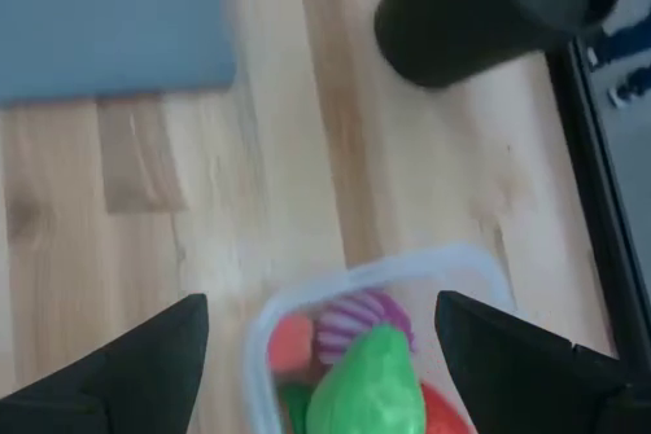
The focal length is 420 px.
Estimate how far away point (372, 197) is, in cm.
27.1
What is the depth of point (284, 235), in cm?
24.5
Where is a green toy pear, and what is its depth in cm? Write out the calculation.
Position in the image: (366, 410)
Edges: (313, 395), (420, 395)
Apparent size = 420 − 313 = 107 px
Physical size ≈ 4.3 cm
Distance from the camera = focal length × physical size / apparent size = 420 × 4.3 / 107 = 16.9 cm
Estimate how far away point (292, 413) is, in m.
0.185
